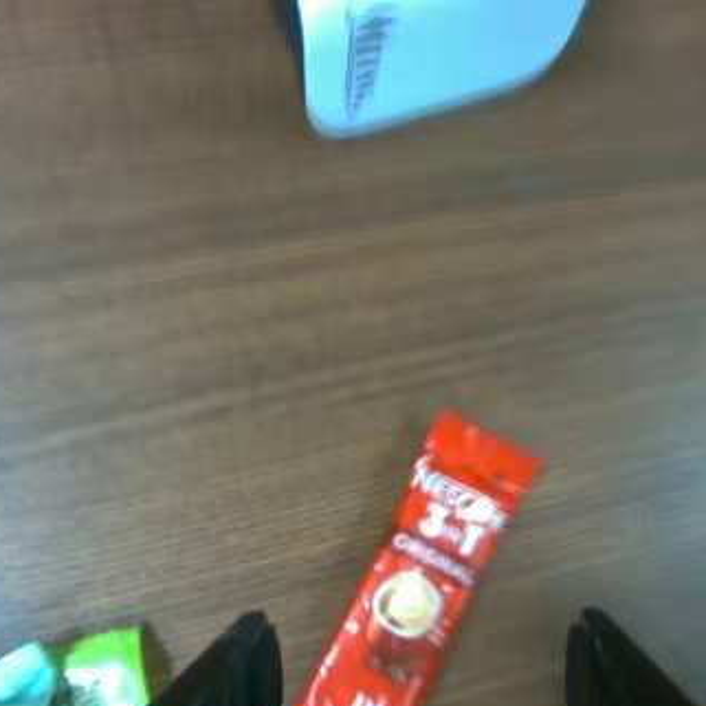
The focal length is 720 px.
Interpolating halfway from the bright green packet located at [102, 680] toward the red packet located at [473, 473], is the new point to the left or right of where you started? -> right
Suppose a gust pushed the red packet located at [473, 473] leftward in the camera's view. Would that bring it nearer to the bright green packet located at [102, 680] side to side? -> yes
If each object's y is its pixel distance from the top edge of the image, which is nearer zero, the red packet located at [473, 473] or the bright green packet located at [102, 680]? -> the red packet
